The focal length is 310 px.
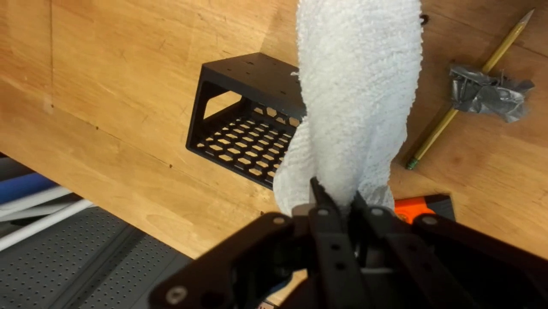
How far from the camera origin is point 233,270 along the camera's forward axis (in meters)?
0.095

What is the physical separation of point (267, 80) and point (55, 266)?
1.066m

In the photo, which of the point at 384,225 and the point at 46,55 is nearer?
the point at 384,225

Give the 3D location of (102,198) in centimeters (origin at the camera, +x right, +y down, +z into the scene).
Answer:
(-29.6, 7.2, 54.0)

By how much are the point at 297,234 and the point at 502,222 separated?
1.113 feet

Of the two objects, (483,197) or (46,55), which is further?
(46,55)

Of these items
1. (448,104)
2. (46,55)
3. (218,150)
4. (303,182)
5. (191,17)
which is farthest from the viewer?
(46,55)

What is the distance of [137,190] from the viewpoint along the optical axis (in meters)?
0.509

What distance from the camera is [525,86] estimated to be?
277 millimetres

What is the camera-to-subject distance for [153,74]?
42.2cm

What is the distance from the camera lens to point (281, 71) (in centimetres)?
31.7

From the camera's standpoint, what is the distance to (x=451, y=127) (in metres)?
0.332

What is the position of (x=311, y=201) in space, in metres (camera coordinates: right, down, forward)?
(0.017, 0.022, 0.150)

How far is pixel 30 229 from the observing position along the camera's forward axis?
3.201 ft

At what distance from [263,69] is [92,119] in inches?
12.75

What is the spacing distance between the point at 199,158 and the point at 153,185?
4.11 inches

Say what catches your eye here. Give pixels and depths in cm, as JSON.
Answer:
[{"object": "cloth", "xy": [359, 77], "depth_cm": 12.7}, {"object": "box", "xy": [257, 79], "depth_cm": 26.9}]

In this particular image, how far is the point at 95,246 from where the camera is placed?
3.545 feet
